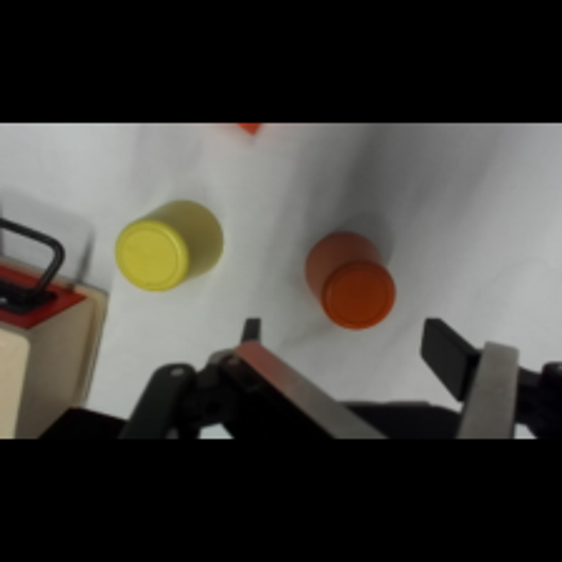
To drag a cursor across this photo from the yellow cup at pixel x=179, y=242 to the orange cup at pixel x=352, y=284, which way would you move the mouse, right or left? Right
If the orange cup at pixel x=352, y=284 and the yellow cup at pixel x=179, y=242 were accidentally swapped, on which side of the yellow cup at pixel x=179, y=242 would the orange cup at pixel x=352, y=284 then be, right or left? Left
